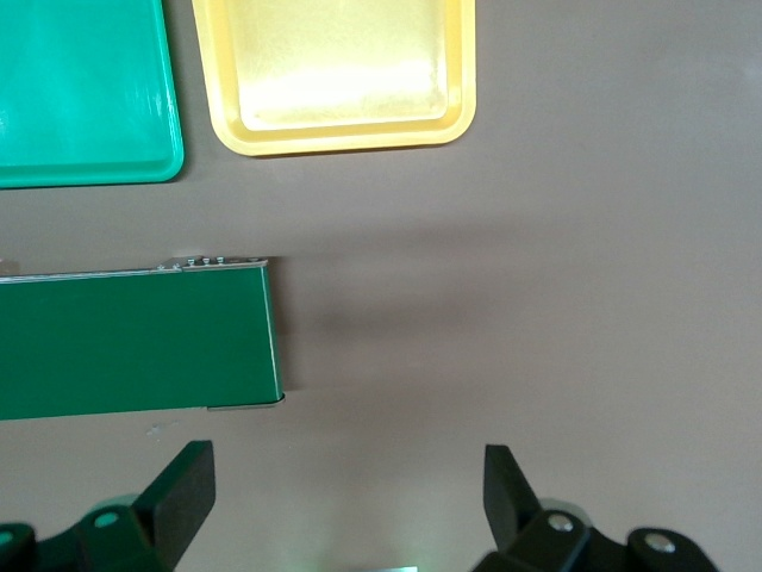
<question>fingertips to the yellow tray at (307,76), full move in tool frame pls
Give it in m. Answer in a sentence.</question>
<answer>Getting the fingertips onto the yellow tray at (307,76) requires moving 0.065 metres left, 0.240 metres up and 0.339 metres forward.</answer>
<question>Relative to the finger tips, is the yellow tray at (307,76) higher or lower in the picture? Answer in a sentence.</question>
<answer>In the picture, the yellow tray at (307,76) appears higher than the finger tips.</answer>
